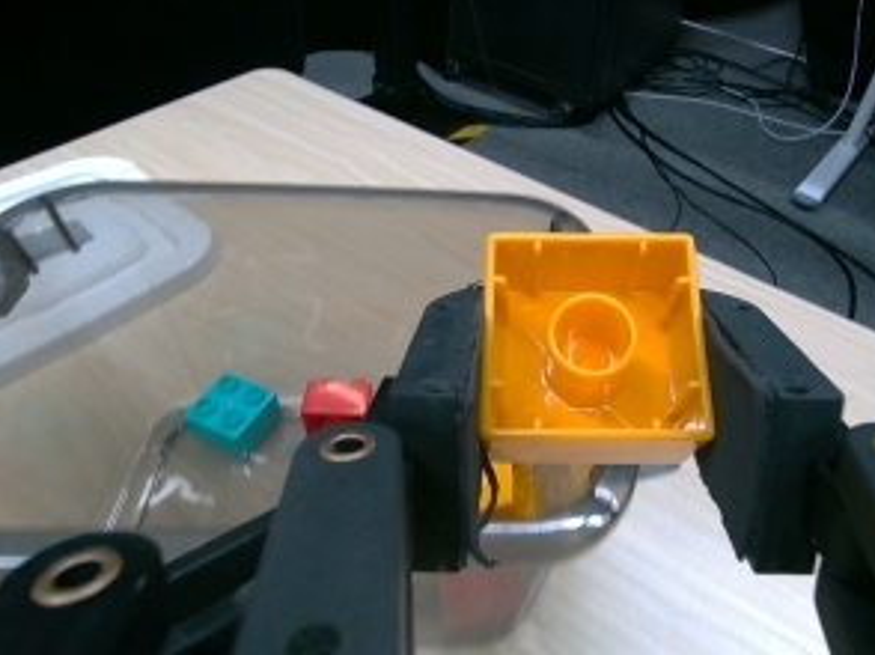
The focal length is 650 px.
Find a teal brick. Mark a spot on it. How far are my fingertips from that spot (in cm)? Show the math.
Where the fingertips would meet: at (582, 334), depth ≈ 11.2 cm
Teal brick: at (233, 415), depth ≈ 31.7 cm
Forward = object depth - fingertip depth = 31.7 - 11.2 = 20.5 cm
Right of the fingertips ≈ -15.5 cm
Down from the fingertips ≈ 5.2 cm
Straight-line distance = sqrt(forward^2 + right^2 + down^2) = sqrt(20.5^2 + (-15.5)^2 + 5.2^2) = 26.2 cm
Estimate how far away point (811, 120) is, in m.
2.025
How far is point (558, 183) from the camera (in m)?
1.655
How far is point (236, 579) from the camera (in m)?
0.065
